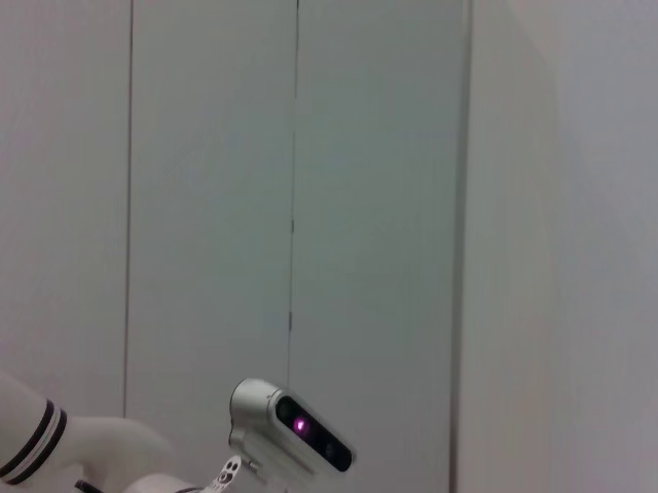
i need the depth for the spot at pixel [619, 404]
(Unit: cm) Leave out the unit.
71.1
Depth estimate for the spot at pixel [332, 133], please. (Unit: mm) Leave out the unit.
1288
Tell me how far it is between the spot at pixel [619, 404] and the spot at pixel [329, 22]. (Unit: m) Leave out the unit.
0.896
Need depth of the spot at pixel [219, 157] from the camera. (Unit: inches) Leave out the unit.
51.7
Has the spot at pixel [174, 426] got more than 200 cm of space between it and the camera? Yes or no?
No.
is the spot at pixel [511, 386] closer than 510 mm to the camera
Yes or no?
No.
